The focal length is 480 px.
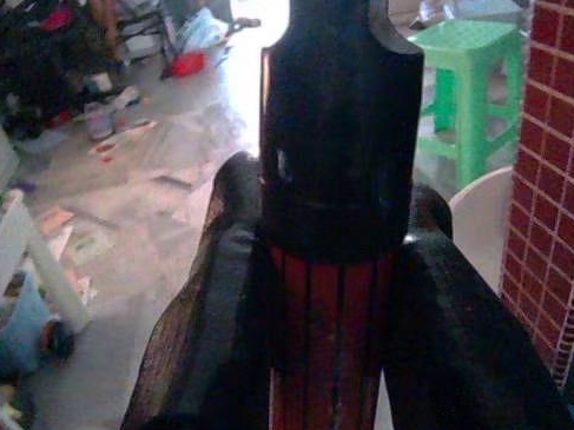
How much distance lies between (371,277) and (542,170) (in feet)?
2.33

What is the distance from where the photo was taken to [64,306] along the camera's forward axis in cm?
121.1

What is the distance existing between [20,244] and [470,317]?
3.800 ft

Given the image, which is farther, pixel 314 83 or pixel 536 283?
pixel 536 283

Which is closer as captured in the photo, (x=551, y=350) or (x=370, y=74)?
(x=370, y=74)

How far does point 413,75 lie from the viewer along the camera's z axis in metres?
0.06

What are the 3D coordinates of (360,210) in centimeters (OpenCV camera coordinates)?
(1.0, -0.1, 6.5)

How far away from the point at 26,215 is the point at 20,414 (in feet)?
1.39

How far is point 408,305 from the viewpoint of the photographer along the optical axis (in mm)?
70

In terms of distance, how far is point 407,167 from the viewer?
0.210ft

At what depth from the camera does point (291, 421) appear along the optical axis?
8.6 cm

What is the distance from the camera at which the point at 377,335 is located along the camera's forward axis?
81 millimetres

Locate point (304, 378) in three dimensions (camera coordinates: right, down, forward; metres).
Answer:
(0.003, 0.028, 0.083)

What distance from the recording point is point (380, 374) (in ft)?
0.29

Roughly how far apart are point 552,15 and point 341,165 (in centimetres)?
65.5

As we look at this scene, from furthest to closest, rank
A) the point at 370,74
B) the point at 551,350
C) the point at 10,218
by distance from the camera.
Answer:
the point at 10,218, the point at 551,350, the point at 370,74

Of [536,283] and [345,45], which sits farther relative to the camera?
[536,283]

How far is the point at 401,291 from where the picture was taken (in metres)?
0.07

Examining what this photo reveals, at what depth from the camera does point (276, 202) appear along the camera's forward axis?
0.07 meters

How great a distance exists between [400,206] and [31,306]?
133.5 cm

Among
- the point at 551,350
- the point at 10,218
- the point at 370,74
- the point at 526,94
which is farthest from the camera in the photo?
the point at 10,218

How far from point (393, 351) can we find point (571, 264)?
0.71 m

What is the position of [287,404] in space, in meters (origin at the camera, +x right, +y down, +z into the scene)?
(0.000, 0.033, 0.085)
